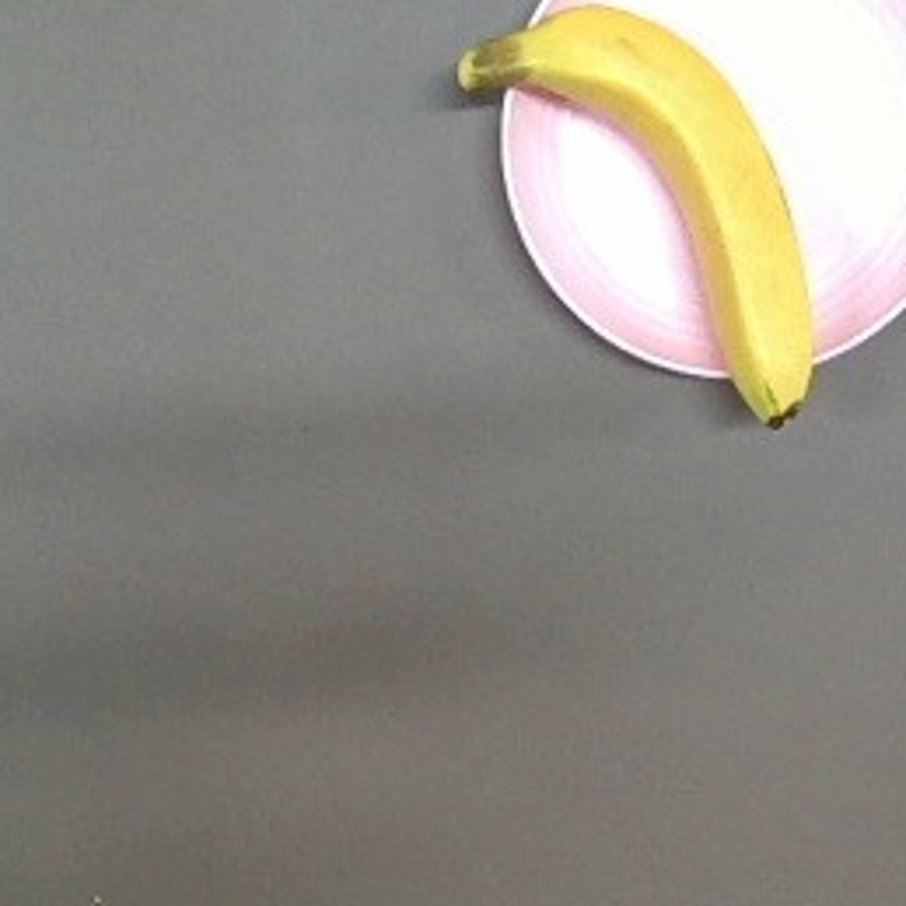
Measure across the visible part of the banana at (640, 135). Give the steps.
Physical size ≈ 15.9 cm
Edges: (540, 24), (810, 323)
Size in pixels = √((810 − 540)² + (323 − 24)²) = 403 px
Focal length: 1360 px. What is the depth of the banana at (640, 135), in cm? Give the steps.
Distance = focal length × physical size / size in pixels = 1360 × 15.9 / 403 = 53.7 cm
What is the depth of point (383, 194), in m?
0.588
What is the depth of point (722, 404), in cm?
60.4
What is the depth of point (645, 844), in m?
0.652
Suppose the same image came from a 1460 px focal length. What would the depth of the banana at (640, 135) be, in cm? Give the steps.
Distance = focal length × physical size / size in pixels = 1460 × 15.9 / 403 = 57.6 cm
